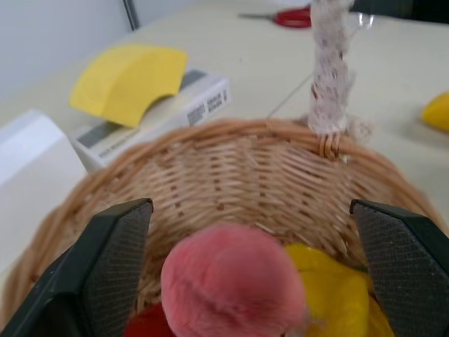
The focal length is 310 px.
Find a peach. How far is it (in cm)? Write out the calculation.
Pixel: (236, 291)
Edge pixels: (176, 335), (283, 248)
Size in pixels = √((283 - 176)² + (335 - 248)²) = 138 px
Actual size ≈ 6.2 cm
Depth = focal length × actual size / size in pixels = 310 × 6.2 / 138 = 13.9 cm
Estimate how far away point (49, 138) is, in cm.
25.7
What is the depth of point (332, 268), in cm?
16.9
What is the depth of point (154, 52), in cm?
31.9
